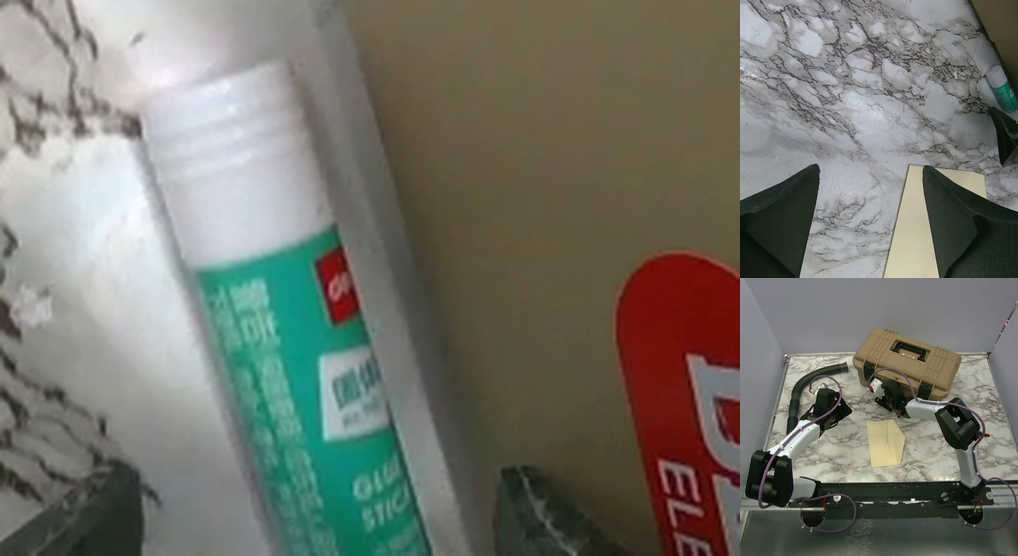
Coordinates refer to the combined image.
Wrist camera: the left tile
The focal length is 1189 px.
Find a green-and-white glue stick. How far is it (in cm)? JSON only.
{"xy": [291, 349], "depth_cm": 14.4}
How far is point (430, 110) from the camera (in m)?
0.136
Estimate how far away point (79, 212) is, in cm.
14.9
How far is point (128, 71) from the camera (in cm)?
15.0
